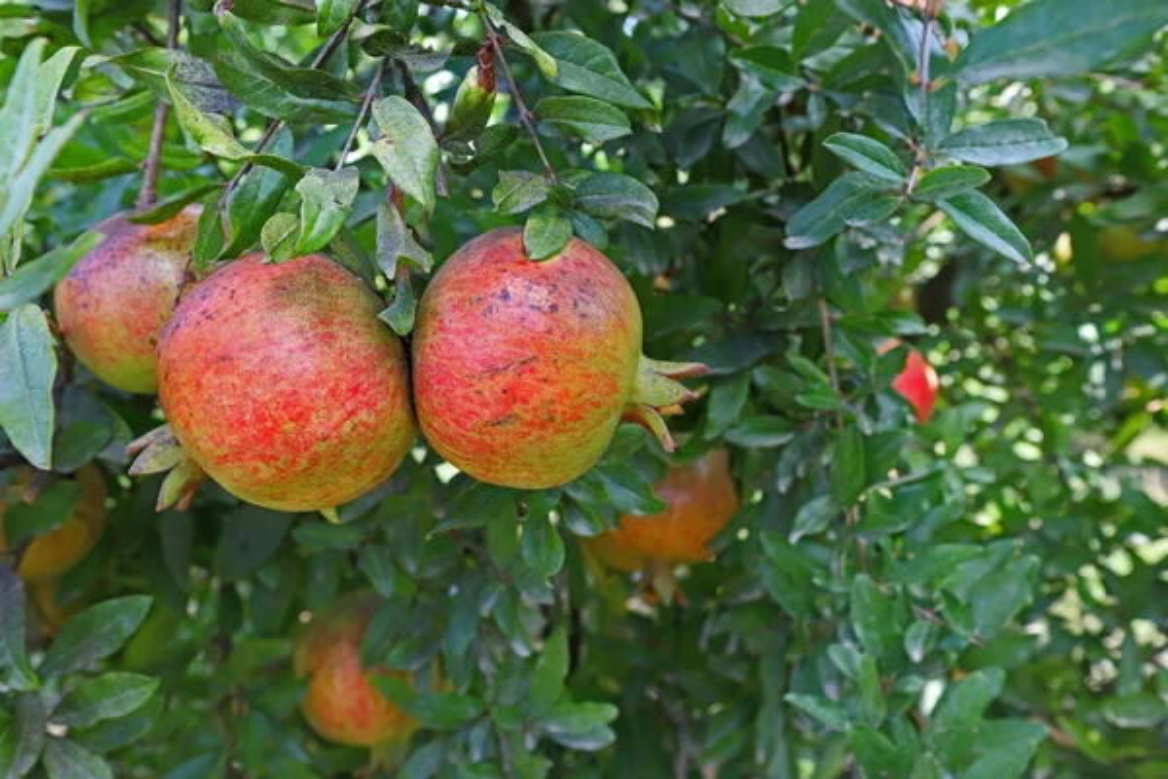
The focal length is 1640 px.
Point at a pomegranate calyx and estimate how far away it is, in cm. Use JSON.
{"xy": [660, 396], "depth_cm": 58.1}
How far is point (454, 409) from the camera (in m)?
0.543
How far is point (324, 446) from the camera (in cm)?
53.8
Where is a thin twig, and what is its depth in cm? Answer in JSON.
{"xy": [516, 94], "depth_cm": 56.4}
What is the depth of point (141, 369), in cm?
63.9
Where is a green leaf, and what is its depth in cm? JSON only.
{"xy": [281, 82], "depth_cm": 54.2}
